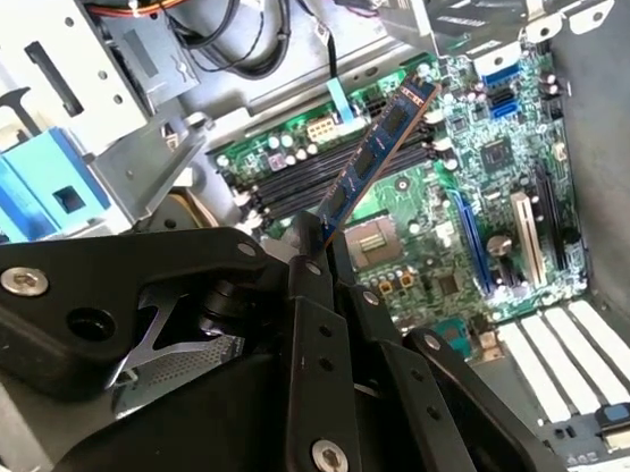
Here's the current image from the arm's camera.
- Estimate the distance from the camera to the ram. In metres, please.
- 0.141 metres
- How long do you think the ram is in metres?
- 0.054 metres
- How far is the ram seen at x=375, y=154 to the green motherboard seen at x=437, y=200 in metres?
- 0.230 metres
